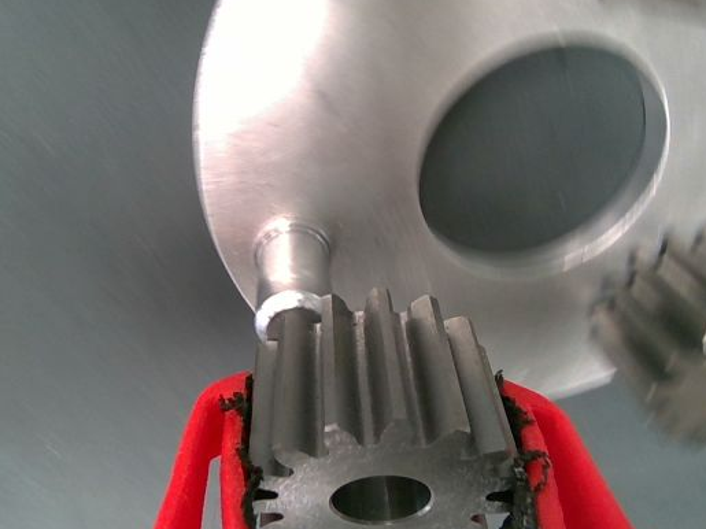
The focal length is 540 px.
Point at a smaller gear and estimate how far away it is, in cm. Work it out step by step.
Pixel: (671, 328)
Endpoints: (669, 239), (669, 432)
Span in the image = 432 - 239 = 193 px
Real span ≈ 4.4 cm
Depth = focal length × real span / span in the image = 540 × 4.4 / 193 = 12.3 cm
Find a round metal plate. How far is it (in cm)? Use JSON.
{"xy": [348, 36], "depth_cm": 9.5}
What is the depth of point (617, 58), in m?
0.102
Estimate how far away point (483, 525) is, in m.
0.087
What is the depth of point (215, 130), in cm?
10.4
